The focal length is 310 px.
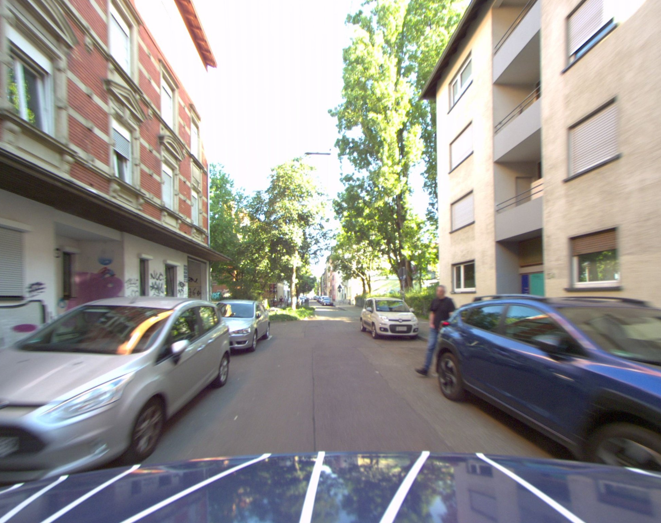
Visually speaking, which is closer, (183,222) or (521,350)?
(521,350)

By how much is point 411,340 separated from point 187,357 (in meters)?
8.95

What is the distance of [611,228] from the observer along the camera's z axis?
22.8ft

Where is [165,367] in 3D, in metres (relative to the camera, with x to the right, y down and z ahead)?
(-1.89, 1.21, 3.34)

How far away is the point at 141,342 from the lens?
14.4 ft

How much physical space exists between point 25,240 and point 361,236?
932 inches

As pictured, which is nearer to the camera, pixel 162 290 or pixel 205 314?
pixel 205 314

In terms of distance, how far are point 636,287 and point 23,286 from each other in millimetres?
12050

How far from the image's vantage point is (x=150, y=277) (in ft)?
34.1

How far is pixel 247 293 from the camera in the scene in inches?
1100

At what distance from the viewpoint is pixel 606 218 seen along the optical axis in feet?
23.1

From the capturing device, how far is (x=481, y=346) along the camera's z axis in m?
3.78

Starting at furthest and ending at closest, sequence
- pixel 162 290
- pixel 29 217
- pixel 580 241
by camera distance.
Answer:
1. pixel 162 290
2. pixel 580 241
3. pixel 29 217

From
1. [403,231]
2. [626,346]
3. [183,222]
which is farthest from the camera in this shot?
[403,231]

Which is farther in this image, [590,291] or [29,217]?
[590,291]

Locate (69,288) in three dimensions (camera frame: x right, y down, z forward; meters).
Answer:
(-7.34, 0.76, 8.43)

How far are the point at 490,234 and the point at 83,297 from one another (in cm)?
1326

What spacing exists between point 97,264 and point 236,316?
4.54m

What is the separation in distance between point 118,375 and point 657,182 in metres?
9.09

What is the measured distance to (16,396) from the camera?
2404mm

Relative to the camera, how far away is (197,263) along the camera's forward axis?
15379 millimetres

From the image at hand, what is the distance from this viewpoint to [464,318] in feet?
15.3

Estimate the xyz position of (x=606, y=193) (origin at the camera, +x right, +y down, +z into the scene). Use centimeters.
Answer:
(598, -143, 709)
